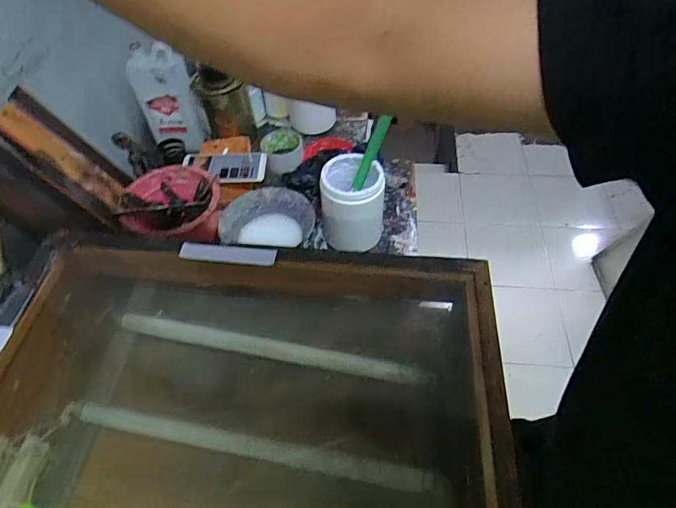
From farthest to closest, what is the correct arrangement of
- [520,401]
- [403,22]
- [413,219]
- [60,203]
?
[520,401] > [413,219] > [60,203] > [403,22]

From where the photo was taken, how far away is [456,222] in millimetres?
1775

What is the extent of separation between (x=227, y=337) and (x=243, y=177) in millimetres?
330

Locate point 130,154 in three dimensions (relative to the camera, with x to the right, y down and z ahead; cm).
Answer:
(-34.7, -16.6, 76.6)

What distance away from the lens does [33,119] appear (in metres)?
0.683

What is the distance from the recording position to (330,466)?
1.692 feet

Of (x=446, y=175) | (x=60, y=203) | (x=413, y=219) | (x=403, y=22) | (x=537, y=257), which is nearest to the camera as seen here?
(x=403, y=22)

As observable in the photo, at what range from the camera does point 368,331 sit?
65.4 centimetres

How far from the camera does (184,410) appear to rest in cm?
61.6

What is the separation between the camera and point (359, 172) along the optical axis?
2.340 ft

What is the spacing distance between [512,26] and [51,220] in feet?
2.295

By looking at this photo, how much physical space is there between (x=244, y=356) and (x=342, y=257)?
0.193m

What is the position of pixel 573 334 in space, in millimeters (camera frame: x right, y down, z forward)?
(751, 257, 1457)

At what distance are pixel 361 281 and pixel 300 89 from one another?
352 millimetres

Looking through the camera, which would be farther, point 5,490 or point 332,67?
point 5,490

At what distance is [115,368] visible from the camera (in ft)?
2.045

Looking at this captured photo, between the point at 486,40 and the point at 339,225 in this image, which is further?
the point at 339,225

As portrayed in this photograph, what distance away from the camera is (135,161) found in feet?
2.508

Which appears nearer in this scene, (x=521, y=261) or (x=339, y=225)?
(x=339, y=225)

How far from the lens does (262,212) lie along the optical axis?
80.3 cm

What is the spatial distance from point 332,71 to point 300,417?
0.477 m

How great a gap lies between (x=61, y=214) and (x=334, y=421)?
51.1cm

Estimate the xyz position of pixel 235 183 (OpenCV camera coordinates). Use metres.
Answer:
(-0.187, -0.128, 0.838)
